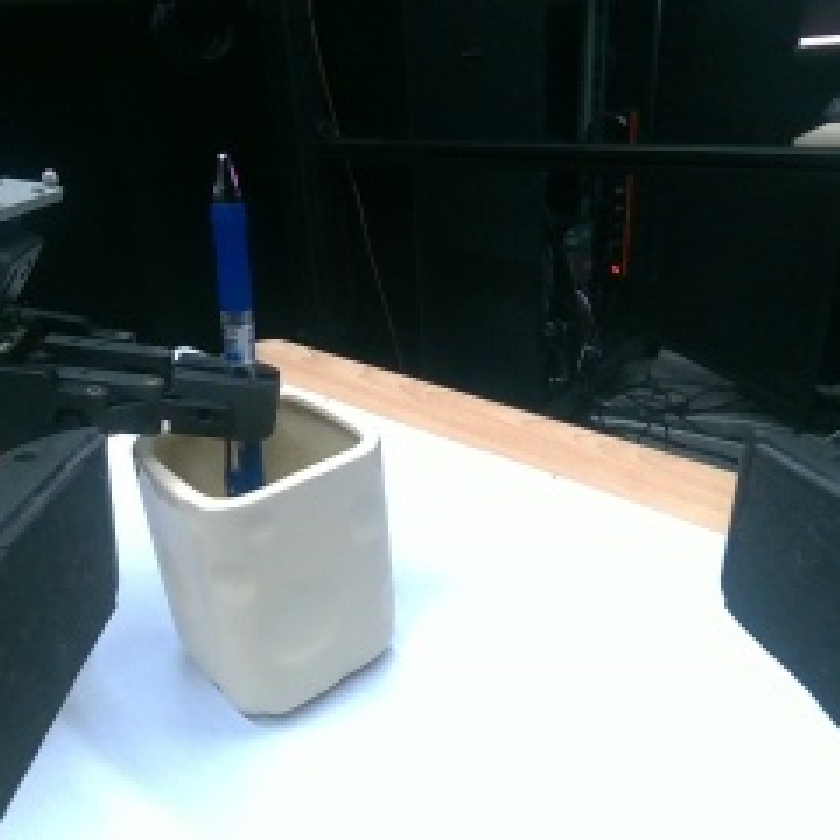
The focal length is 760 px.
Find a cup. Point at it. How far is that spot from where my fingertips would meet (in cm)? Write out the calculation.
Where the fingertips would meet: pixel (396, 464), depth: about 11.2 cm
Cup: pixel (271, 561), depth: about 27.7 cm
Forward = object depth - fingertip depth = 27.7 - 11.2 = 16.5 cm
Right of the fingertips: about -3.2 cm
Down from the fingertips: about 4.5 cm
Distance = sqrt(forward^2 + right^2 + down^2) = sqrt(16.5^2 + (-3.2)^2 + 4.5^2) = 17.4 cm
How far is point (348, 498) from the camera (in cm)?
28.8
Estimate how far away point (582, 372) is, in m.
2.053
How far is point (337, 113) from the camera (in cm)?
162.8
